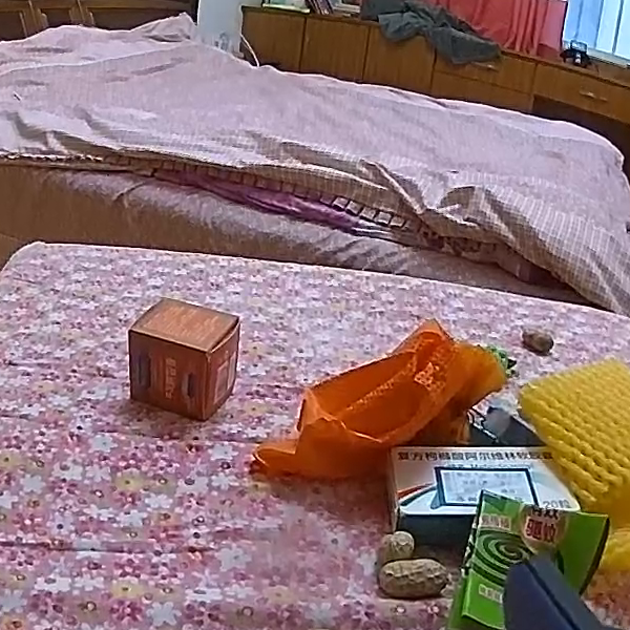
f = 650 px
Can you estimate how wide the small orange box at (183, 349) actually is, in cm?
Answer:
5.8cm
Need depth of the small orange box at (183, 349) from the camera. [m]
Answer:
0.327m
